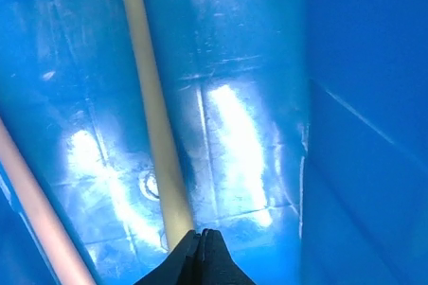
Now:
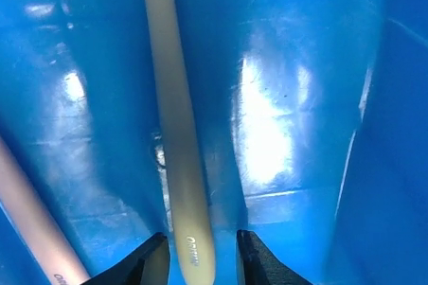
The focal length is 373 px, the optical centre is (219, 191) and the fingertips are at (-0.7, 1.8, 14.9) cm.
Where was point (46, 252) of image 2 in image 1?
[68, 273]
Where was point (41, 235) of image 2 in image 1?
[64, 258]
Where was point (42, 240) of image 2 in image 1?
[65, 262]
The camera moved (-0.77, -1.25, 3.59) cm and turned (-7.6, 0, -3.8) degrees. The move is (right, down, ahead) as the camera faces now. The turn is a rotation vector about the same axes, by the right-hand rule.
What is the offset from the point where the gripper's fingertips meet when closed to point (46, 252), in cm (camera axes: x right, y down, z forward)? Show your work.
Match in image 1: (68, 273)
Lens distortion: small
With the camera's turn undone = (68, 273) rotated by (7.6, 0, 3.8) degrees = (67, 212)
Disparity in y = 212 - 252 = -40 px
Pixels from centre = 212 - 191 = 21 px
Depth = (focal length * move down - pixels from centre * move ahead) / disparity = (373 * (-1.25) - 21 * 3.59) / (-40) = (-466.25 - 75.39) / (-40) = -541.64 / (-40) = 13.5 cm
Right of the camera = (x - centre x) * depth / focal length = (46 - 219) * 13.5 / 373 = -6.3 cm
Down from the camera = (y - centre y) * depth / focal length = (252 - 191) * 13.5 / 373 = 2.2 cm
From the fingertips = (right, down, depth) - fingertips = (-6.3, 2.2, 13.5) - (-0.7, 1.8, 14.9) = (-5.6, 0.4, -1.4) cm
If I closed now, would that point be between the fingertips? no
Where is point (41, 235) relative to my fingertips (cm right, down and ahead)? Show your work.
Match in image 1: (64, 258)
Lens distortion: small
With the camera's turn undone = (64, 258) rotated by (7.6, 0, 3.8) degrees = (64, 198)
Disparity in y = 198 - 235 = -37 px
Pixels from centre = 198 - 191 = 7 px
Depth = (focal length * move down - pixels from centre * move ahead) / disparity = (373 * (-1.25) - 7 * 3.59) / (-37) = (-466.25 - 25.13) / (-37) = -491.38 / (-37) = 13.3 cm
Right of the camera = (x - centre x) * depth / focal length = (41 - 219) * 13.3 / 373 = -6.3 cm
Down from the camera = (y - centre y) * depth / focal length = (235 - 191) * 13.3 / 373 = 1.6 cm
From the fingertips = (right, down, depth) - fingertips = (-6.3, 1.6, 13.3) - (-0.7, 1.8, 14.9) = (-5.6, -0.2, -1.6) cm
If I closed now, would that point be between the fingertips? no
